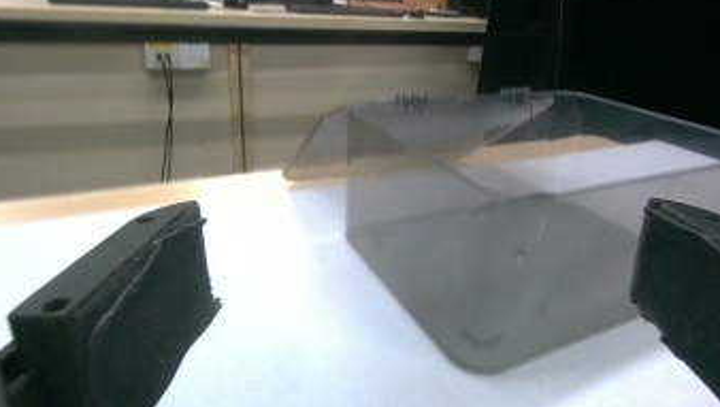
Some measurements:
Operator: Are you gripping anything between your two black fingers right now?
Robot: No, nothing is held between them.
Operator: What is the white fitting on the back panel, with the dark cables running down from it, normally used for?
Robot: Supplying electrical power or connections
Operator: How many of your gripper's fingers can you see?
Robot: Two gripper fingers are visible.
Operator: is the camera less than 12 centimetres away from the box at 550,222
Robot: no
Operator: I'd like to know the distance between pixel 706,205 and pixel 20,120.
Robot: About 146.3 centimetres.
